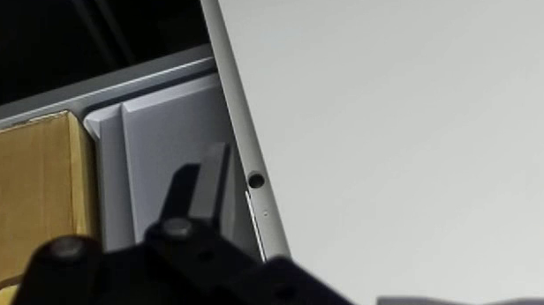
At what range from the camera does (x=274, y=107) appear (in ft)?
1.880

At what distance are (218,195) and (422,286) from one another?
0.357 meters

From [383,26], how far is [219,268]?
1.758 ft

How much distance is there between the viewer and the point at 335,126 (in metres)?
0.550

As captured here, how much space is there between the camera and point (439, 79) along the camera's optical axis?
55.7 cm

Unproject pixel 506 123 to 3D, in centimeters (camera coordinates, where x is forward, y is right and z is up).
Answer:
(52.0, 20.2, 2.5)

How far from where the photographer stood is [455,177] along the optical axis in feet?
1.641

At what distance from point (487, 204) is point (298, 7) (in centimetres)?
29.2

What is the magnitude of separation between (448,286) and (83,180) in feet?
1.302

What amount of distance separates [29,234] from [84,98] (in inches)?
6.62

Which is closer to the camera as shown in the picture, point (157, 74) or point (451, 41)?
point (451, 41)

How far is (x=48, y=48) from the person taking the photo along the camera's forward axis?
1089mm

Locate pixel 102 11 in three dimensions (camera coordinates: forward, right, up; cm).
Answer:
(101.6, -28.9, 24.1)

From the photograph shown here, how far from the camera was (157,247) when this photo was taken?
0.116 m

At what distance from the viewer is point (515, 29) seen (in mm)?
577

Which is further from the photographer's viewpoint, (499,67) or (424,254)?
(499,67)

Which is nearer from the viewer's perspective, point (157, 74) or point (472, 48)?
point (472, 48)

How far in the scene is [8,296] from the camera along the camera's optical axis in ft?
2.008

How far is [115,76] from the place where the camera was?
709 mm

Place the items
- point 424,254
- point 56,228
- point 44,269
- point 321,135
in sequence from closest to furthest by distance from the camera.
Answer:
point 44,269 < point 424,254 < point 321,135 < point 56,228

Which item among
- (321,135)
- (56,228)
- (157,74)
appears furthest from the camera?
(157,74)

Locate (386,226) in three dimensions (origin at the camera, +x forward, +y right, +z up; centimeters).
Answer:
(48.8, 9.1, -5.8)

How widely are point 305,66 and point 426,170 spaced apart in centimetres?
16.4
